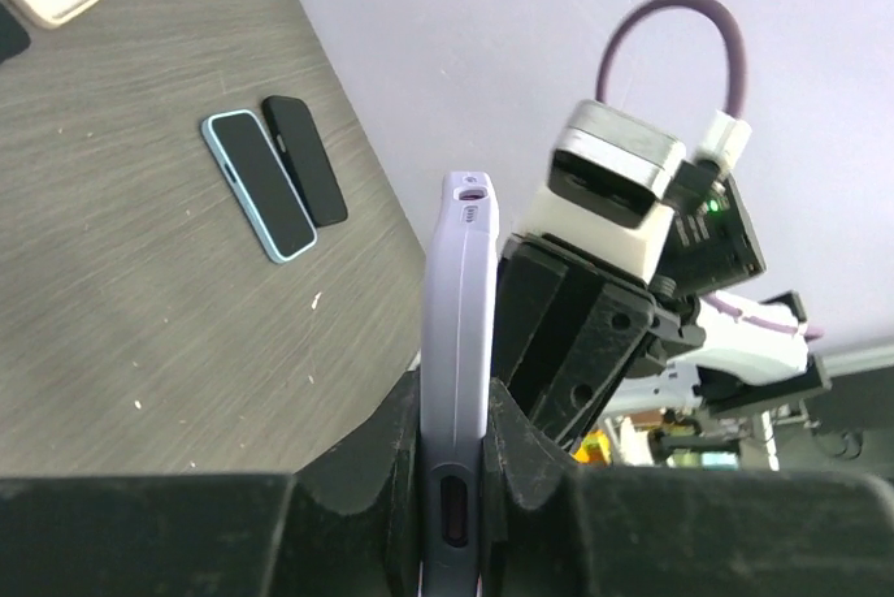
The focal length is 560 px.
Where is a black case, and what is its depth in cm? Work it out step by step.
Location: (286, 115)
Opposite edges: (279, 96), (331, 223)
Size in the image = √((331 − 279)² + (223 − 96)²) = 137 px
Actual size ≈ 15.1 cm
Depth = focal length × actual size / size in the image = 560 × 15.1 / 137 = 61.7 cm
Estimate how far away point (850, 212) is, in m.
0.733
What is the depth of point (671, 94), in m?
0.715
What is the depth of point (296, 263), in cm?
59.3
